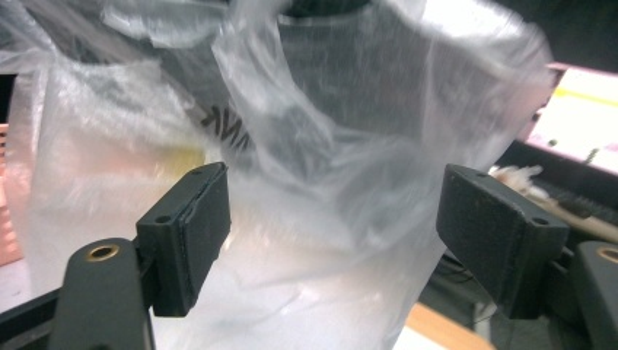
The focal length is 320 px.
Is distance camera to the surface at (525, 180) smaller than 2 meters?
Yes.
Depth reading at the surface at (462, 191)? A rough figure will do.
About 0.1 meters.
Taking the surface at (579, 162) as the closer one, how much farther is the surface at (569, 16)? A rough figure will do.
About 0.3 meters.
